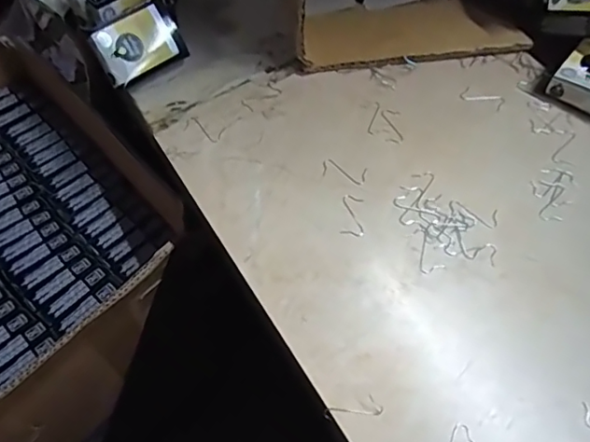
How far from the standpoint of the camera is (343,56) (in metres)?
0.486

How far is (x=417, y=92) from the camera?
47.3 cm

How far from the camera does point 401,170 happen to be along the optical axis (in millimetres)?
429

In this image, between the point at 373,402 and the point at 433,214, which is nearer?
the point at 373,402

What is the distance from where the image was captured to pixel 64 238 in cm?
50.9

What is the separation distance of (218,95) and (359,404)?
0.287 meters

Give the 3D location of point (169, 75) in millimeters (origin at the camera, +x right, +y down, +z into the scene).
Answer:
(-114, -130, 471)

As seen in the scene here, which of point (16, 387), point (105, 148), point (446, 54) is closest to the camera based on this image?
point (16, 387)

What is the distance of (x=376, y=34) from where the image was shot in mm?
501

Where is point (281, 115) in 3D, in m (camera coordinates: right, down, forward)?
(-0.013, -0.091, 0.460)

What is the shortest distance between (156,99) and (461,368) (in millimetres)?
329

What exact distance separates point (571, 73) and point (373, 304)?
0.262 metres

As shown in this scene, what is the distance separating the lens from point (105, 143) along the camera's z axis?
1.782ft

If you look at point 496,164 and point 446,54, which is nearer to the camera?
point 496,164

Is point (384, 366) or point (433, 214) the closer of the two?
point (384, 366)

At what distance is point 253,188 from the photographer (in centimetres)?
41.4

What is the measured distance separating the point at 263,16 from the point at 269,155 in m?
0.169

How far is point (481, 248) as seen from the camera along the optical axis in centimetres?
39.5

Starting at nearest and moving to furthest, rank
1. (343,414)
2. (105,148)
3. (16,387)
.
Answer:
(343,414) < (16,387) < (105,148)

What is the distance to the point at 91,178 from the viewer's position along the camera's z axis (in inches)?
21.59

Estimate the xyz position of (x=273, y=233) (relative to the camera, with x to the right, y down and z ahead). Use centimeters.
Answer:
(-1.7, 1.0, 39.5)

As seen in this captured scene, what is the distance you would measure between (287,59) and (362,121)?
3.89 inches

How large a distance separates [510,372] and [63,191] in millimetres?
445
